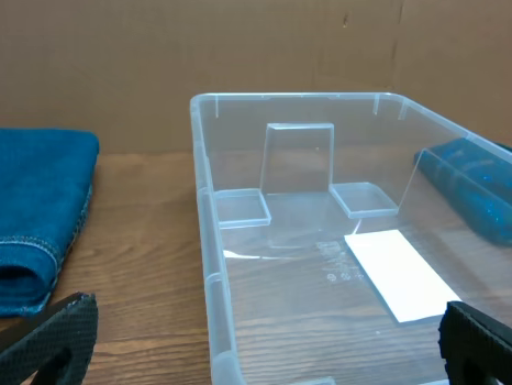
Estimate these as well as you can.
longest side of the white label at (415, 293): 118 millimeters
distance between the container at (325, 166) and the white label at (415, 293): 205 millimeters
